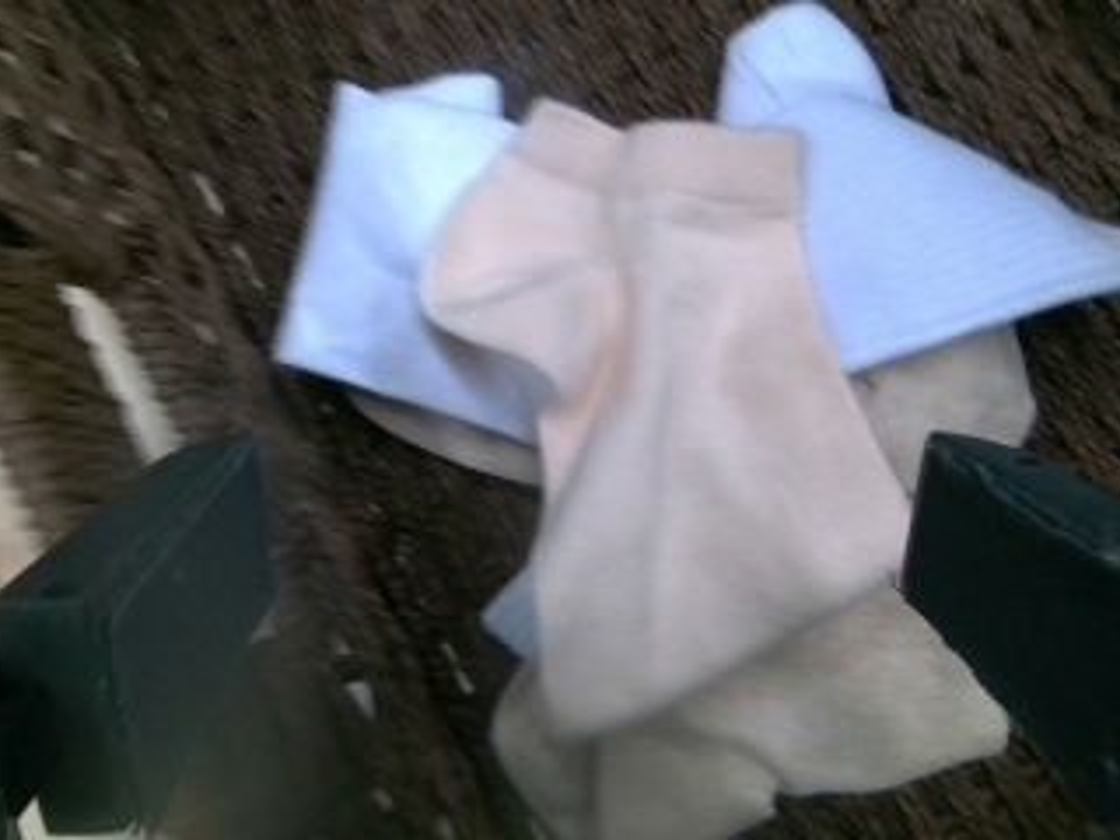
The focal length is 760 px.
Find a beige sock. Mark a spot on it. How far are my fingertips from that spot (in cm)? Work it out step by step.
Where the fingertips would meet: at (577, 463), depth ≈ 11.2 cm
Beige sock: at (726, 516), depth ≈ 15.3 cm
Ahead = object depth - fingertip depth = 15.3 - 11.2 = 4.1 cm
Right of the fingertips ≈ 3.3 cm
Down from the fingertips ≈ 1.3 cm
Distance = sqrt(ahead^2 + right^2 + down^2) = sqrt(4.1^2 + 3.3^2 + 1.3^2) = 5.4 cm
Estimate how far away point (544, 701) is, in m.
0.143
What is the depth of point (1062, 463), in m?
0.190
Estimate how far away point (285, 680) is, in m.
0.127
